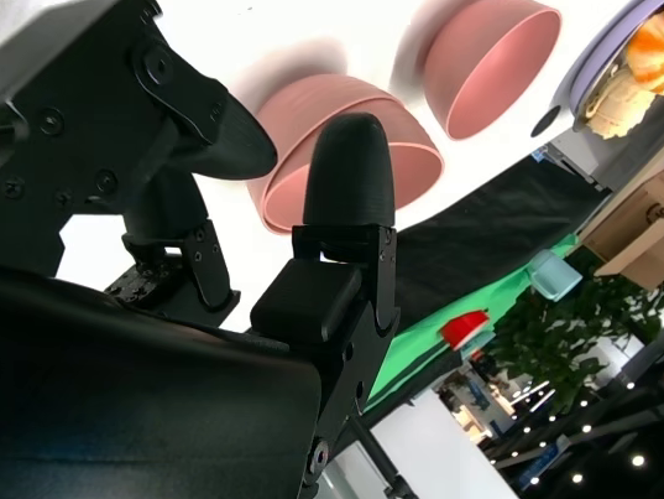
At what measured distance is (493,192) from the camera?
965mm

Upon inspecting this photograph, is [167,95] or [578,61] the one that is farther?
[578,61]

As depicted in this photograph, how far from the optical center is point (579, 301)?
341.8 centimetres

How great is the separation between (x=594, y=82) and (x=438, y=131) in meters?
0.258

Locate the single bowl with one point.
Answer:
[486, 63]

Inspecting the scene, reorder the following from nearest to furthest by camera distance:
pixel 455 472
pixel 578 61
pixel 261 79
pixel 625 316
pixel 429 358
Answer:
pixel 261 79, pixel 578 61, pixel 429 358, pixel 455 472, pixel 625 316

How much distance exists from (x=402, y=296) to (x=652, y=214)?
1.334m

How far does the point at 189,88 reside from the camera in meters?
0.089

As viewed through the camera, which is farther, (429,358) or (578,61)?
(429,358)

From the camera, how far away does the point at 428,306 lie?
2.835ft

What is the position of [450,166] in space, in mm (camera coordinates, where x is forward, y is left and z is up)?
(610, -149, 104)

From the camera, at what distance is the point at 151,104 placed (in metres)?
0.084

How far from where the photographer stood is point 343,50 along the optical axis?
32.7 centimetres

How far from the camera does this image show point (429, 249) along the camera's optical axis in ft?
2.998

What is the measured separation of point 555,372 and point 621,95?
321.4 centimetres

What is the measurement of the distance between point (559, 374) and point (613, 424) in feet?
5.930

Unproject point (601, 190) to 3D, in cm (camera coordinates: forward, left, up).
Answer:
(100.9, -56.3, 12.4)

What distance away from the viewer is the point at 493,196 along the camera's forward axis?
0.962 m
